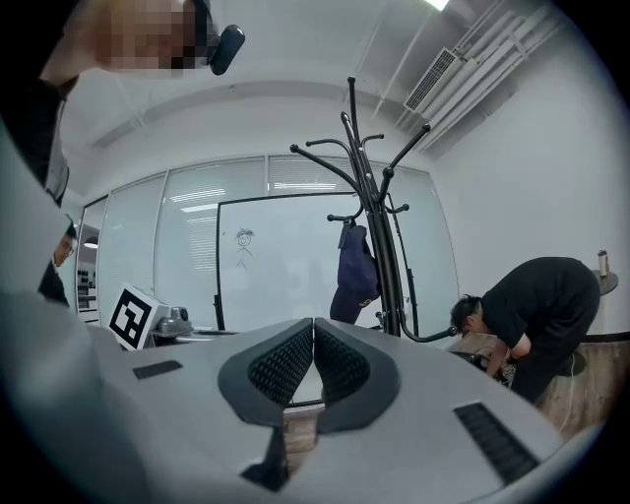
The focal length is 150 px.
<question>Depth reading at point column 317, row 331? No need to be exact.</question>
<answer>97 mm</answer>
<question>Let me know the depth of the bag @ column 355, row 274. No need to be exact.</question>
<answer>310 mm</answer>
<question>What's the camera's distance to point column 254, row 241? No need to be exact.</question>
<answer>829 mm</answer>
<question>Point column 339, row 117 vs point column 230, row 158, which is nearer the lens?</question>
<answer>point column 230, row 158</answer>
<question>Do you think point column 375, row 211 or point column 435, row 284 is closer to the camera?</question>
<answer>point column 375, row 211</answer>
